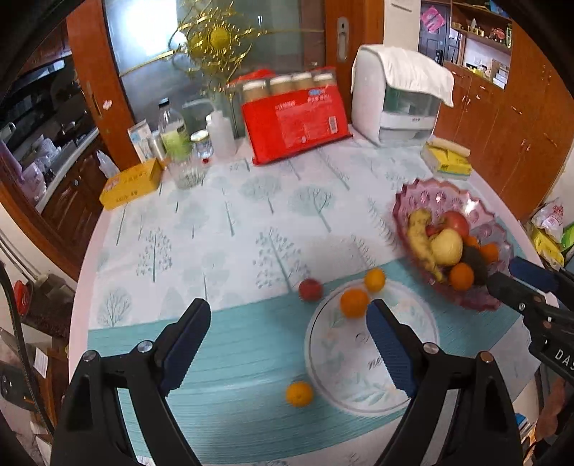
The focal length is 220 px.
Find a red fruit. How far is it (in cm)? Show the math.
Location: (309, 288)
Edges: (298, 289), (322, 289)
Size in pixels = 322 - 298 = 24 px
Physical size: about 3.2 cm
Depth = focal length * physical size / size in pixels = 220 * 3.2 / 24 = 29.3 cm
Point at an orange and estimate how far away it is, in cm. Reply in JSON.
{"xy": [461, 277], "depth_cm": 24.8}
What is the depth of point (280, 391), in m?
0.233
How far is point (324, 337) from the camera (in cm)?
27.3
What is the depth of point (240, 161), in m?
0.526
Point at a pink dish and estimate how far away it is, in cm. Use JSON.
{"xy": [433, 194], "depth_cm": 36.0}
